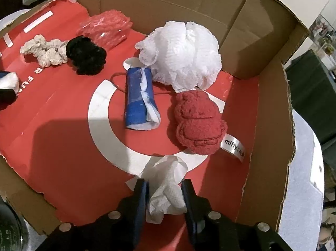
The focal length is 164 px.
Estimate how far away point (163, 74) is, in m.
0.15
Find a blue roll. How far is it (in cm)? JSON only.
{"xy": [139, 101], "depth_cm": 14.2}
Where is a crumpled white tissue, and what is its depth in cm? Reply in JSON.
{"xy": [167, 183], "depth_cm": 10.0}
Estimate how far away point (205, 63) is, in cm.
14.1
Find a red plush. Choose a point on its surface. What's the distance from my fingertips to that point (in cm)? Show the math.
Where the fingertips would meet: at (164, 187), depth: about 12.9 cm
Red plush: at (197, 125), depth: about 12.9 cm
Forward = object depth - fingertip depth = 12.9 - 12.9 = 0.0 cm
Right of the fingertips: about 2.7 cm
Down from the fingertips: about -5.1 cm
Straight-line distance = sqrt(forward^2 + right^2 + down^2) = sqrt(0.0^2 + 2.7^2 + (-5.1)^2) = 5.8 cm
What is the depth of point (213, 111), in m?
0.14
